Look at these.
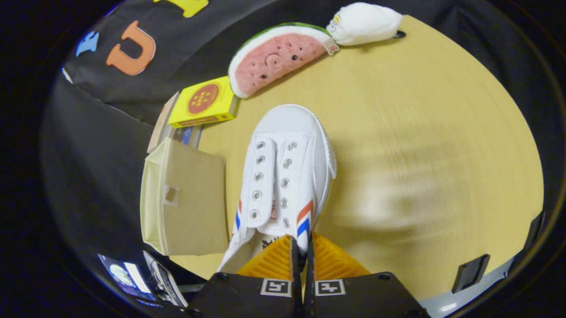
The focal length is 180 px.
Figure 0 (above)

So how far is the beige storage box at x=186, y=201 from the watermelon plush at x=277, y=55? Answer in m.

0.407

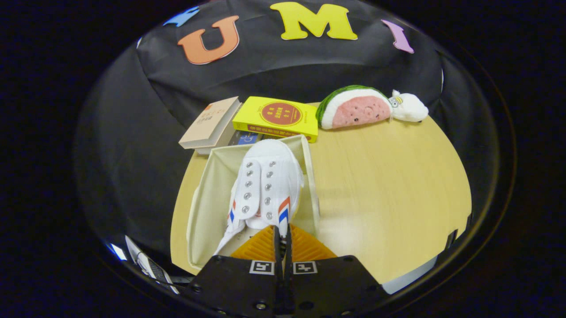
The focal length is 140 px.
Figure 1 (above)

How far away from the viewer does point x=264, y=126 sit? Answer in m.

0.397

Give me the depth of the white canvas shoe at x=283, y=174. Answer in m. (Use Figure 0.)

0.152

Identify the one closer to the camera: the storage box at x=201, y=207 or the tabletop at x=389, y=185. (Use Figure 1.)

storage box

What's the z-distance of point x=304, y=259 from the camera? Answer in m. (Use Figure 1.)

0.076

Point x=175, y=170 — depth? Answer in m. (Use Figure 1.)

0.679

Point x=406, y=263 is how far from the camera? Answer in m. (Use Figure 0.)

0.145

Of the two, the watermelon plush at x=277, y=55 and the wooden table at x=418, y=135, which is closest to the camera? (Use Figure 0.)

wooden table

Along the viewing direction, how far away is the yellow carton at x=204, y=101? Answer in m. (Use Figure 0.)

0.492

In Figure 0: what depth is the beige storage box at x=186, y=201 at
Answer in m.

0.301

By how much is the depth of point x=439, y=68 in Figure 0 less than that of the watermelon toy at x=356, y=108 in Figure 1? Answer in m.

0.181

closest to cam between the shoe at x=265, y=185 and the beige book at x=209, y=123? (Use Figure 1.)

shoe

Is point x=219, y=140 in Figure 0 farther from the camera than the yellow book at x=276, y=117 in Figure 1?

yep

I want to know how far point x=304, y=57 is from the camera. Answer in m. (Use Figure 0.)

0.354

